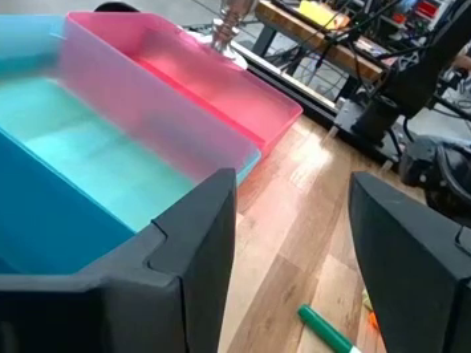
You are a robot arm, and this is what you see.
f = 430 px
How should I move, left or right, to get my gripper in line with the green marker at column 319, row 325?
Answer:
The green marker at column 319, row 325? right.
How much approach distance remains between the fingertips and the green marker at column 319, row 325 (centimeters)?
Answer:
Roughly 15.5 centimeters ahead of the tips.
